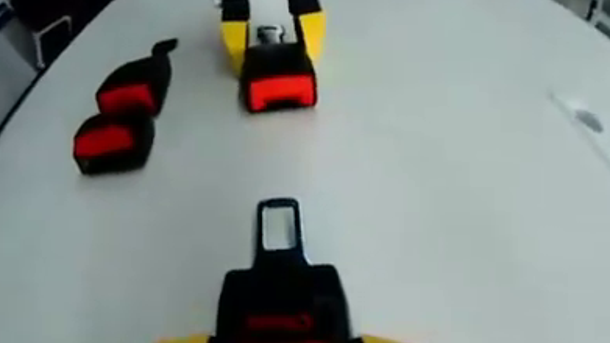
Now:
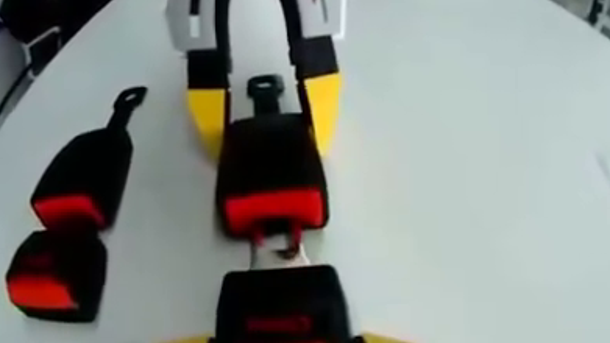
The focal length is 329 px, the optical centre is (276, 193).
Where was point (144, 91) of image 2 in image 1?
[175, 41]
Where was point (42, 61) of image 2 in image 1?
[53, 49]
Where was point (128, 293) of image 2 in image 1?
[171, 151]
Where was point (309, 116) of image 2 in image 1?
[303, 40]
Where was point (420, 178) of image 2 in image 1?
[388, 86]
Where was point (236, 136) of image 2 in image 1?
[253, 53]
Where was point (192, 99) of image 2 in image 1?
[225, 28]
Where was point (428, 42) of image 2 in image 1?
[405, 12]
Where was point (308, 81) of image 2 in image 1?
[301, 17]
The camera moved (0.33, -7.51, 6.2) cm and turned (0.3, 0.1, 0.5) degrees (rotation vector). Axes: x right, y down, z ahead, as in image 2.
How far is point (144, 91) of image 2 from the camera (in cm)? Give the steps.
Same point in image 1: (175, 41)
Lens distortion: too large to triangulate
Estimated depth ≈ 26.0 cm
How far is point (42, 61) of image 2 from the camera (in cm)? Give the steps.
Same point in image 1: (53, 49)
Lens distortion: too large to triangulate
Estimated depth ≈ 135.7 cm
